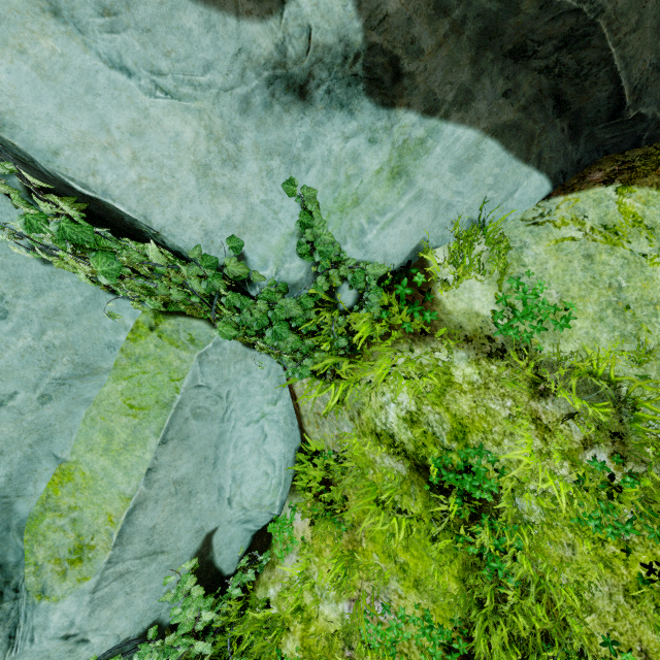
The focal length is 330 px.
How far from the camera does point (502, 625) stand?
265 centimetres

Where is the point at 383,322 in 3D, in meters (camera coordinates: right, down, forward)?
(0.48, -0.07, 2.98)

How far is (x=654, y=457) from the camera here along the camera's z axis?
91.5 inches

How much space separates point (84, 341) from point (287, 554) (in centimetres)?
319

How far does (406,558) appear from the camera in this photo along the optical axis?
3.31 metres

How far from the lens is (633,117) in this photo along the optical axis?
251 cm

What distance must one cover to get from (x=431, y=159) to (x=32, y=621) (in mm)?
4739

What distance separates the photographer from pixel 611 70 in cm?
223

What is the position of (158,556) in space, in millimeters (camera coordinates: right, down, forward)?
(-1674, 2207, 3217)

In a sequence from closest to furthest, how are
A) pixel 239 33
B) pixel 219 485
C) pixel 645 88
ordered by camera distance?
pixel 239 33 < pixel 645 88 < pixel 219 485

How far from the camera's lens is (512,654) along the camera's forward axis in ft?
8.61

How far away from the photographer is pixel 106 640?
2.96 meters

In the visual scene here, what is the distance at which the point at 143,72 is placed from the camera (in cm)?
197

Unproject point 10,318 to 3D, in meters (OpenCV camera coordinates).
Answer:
(-2.60, -0.10, 2.69)

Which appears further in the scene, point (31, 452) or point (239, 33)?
point (31, 452)

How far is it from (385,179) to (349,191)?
31cm

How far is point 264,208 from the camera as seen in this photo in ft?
8.61

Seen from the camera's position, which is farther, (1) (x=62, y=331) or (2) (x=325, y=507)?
(2) (x=325, y=507)

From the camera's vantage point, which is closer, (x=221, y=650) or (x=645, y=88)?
(x=645, y=88)

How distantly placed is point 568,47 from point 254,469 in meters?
4.65

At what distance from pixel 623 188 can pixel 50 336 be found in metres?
4.97

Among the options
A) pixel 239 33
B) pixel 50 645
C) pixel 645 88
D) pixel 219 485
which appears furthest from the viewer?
pixel 219 485

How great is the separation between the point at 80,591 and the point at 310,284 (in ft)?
10.4
